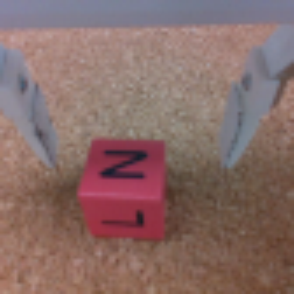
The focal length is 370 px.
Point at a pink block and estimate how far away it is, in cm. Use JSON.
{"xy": [124, 190], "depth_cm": 14.3}
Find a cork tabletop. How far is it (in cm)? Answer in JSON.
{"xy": [159, 54], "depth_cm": 26.9}
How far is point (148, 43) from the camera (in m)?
0.279
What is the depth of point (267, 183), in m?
0.189
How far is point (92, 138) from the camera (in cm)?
21.5
